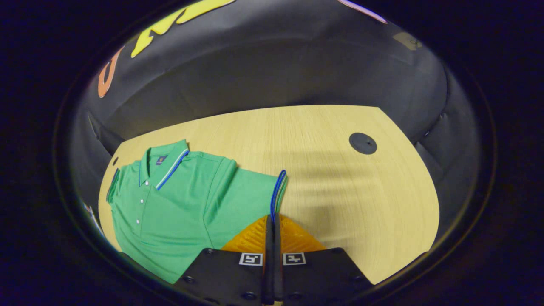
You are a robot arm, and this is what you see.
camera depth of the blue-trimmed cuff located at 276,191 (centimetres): 16.7
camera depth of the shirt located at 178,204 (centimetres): 15.9
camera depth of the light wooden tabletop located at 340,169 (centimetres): 17.9
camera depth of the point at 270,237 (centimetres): 9.3
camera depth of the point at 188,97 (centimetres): 27.2
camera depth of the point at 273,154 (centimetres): 21.3
